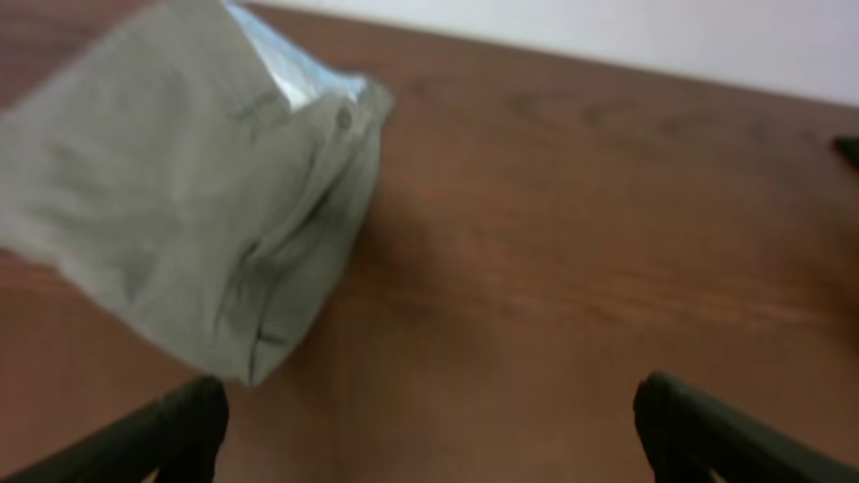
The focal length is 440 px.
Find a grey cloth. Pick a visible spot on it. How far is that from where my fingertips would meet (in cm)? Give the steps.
Where the fingertips would meet: pixel (428, 396), depth ~ 9.5 cm
Grey cloth: pixel (189, 163), depth ~ 33.5 cm
Forward = object depth - fingertip depth = 33.5 - 9.5 = 24.0 cm
Right of the fingertips ~ -18.7 cm
Down from the fingertips ~ -9.5 cm
Distance = sqrt(forward**2 + right**2 + down**2) = sqrt(24.0**2 + (-18.7)**2 + (-9.5)**2) = 31.9 cm
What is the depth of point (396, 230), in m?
0.378
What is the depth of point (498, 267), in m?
0.383
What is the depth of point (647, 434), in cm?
9.1
